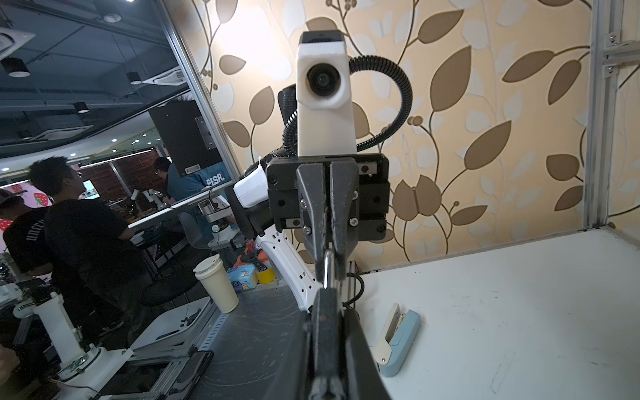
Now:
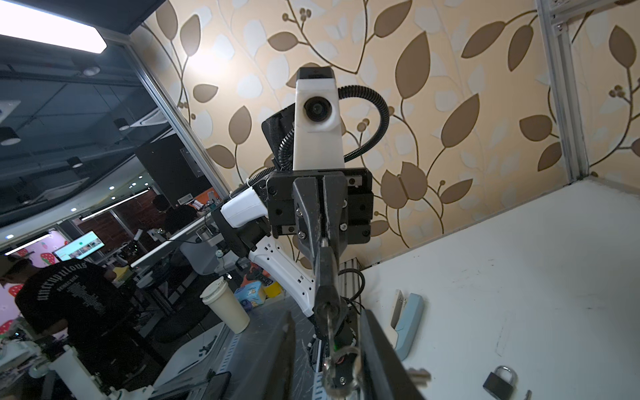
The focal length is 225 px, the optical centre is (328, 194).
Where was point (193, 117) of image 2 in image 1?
[215, 87]
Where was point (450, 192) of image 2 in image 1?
[462, 215]
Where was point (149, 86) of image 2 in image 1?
[175, 47]
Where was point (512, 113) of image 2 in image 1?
[541, 147]
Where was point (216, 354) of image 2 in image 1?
[199, 330]
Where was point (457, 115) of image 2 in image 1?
[485, 139]
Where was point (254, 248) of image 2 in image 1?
[262, 233]
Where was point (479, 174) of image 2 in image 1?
[495, 202]
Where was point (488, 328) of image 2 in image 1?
[485, 362]
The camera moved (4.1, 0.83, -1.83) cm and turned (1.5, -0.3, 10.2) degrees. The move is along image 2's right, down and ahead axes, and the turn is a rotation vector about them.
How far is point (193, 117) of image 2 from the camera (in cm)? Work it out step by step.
In image 1: (215, 87)
Lens distortion: small, but non-square pixels can throw off triangulation
Depth by eye ≈ 72.3 cm
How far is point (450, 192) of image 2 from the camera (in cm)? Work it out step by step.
In image 1: (462, 215)
Lens distortion: small
Without the rotation = (462, 215) rotated by (-1.5, 0.3, -10.2) degrees = (466, 197)
Disparity in x = 466 - 450 = 16 px
Pixels from centre = 466 - 328 = 138 px
Depth = (focal length * move right - pixels from centre * move ahead) / disparity = (225 * 4.1 - 138 * (-1.83)) / 16 = (922.5 - (-252.54)) / 16 = 1175.04 / 16 = 73.4 cm
